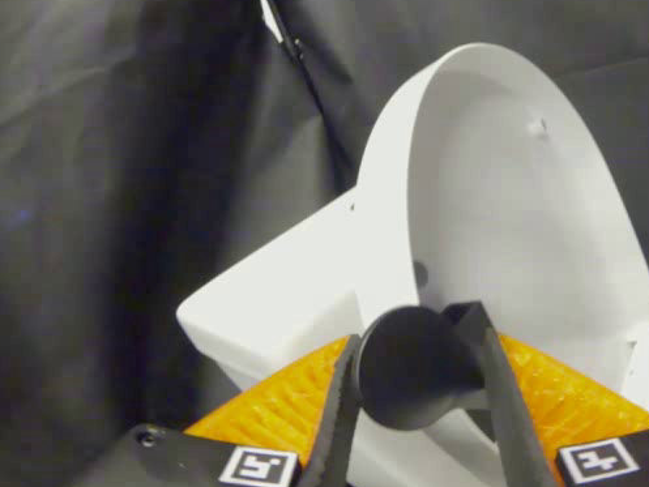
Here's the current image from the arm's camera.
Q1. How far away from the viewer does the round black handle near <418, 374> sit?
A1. approximately 12 cm

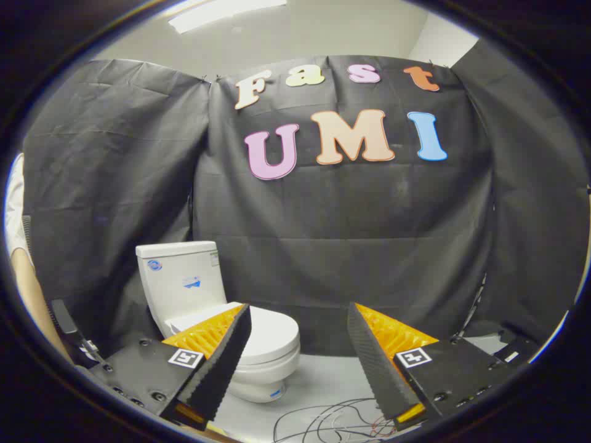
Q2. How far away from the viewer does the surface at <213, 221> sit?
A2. approximately 99 cm

